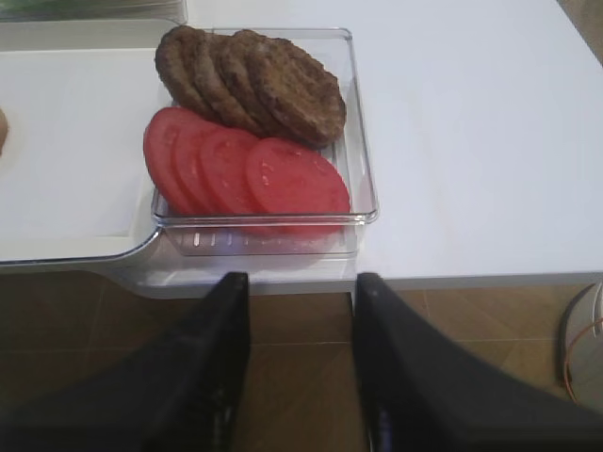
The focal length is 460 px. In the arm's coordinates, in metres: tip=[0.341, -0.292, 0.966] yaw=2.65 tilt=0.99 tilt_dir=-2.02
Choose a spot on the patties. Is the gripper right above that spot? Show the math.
Patties: pixel (255, 81)
Where the gripper would land: (316, 421)
Gap right in the picture ≈ -0.038 m
Gap up in the picture ≈ 0.202 m
Picture right, in the arm's axes = (cos(yaw), sin(yaw)) = (cos(2.65), sin(2.65)) = (-0.882, 0.472)
Picture up, in the arm's axes = (-sin(yaw), cos(yaw)) = (-0.472, -0.882)
Move = gap right × picture right + gap up × picture up = -0.038 × (-0.882, 0.472) + 0.202 × (-0.472, -0.882) = (-0.062, -0.196) m
Target = tip + move = (0.341, -0.292) + (-0.062, -0.196) = (0.279, -0.488) m
Length of the move = √((-0.062)² + (-0.196)²) = 0.206 m
Lined up (within 0.02 m)? 0.206 ≥ 0.02, so no
